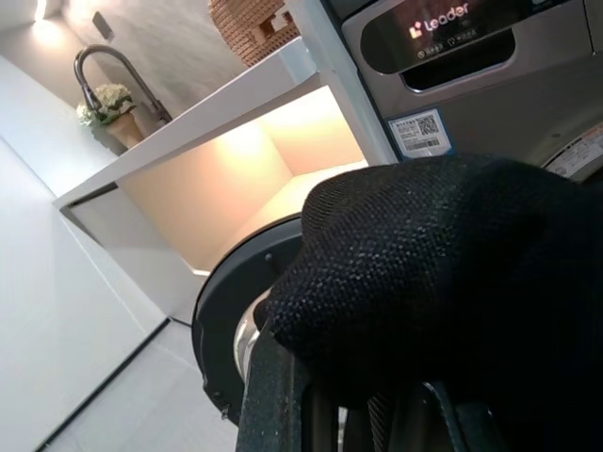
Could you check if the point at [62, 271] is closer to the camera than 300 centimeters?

yes

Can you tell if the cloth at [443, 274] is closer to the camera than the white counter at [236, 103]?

yes

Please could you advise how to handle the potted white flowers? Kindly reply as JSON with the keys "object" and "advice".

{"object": "potted white flowers", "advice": "Hold the pot gently around its sides, keep it upright and avoid crushing the blooms."}

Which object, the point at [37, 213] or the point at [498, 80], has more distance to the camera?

the point at [37, 213]

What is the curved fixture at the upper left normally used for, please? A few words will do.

Dispensing water

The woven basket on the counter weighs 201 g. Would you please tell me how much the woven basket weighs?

201 g

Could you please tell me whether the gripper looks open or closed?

It can't be told for certain, because the dark fabric hides the gripper's tips.

